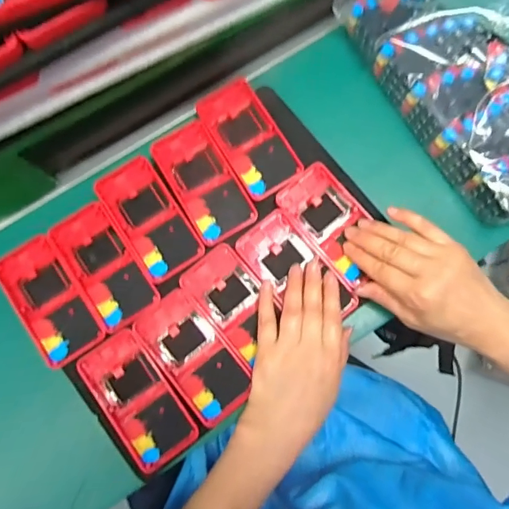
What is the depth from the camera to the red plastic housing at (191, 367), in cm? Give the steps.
Edges: (156, 304), (236, 409)
Actual span parallel to the image plane ≈ 12.7 cm
Span in the image = √((236 - 156)² + (409 - 304)²) = 132 px
Focal length ≈ 440 px
Distance = focal length × actual span / span in the image = 440 × 12.7 / 132 = 42.3 cm
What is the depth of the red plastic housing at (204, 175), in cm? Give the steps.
Edges: (171, 133), (234, 235)
Actual span parallel to the image plane ≈ 12.1 cm
Span in the image = √((234 - 171)² + (235 - 133)²) = 120 px
Distance = focal length × actual span / span in the image = 440 × 12.1 / 120 = 44.4 cm
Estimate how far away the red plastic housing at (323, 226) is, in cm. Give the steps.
Edges: (282, 188), (360, 281)
Actual span parallel to the image plane ≈ 12.2 cm
Span in the image = √((360 - 282)² + (281 - 188)²) = 121 px
Distance = focal length × actual span / span in the image = 440 × 12.2 / 121 = 44.4 cm
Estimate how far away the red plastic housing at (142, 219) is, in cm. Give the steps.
Edges: (117, 169), (183, 268)
Actual span parallel to the image plane ≈ 12.0 cm
Span in the image = √((183 - 117)² + (268 - 169)²) = 119 px
Distance = focal length × actual span / span in the image = 440 × 12.0 / 119 = 44.4 cm
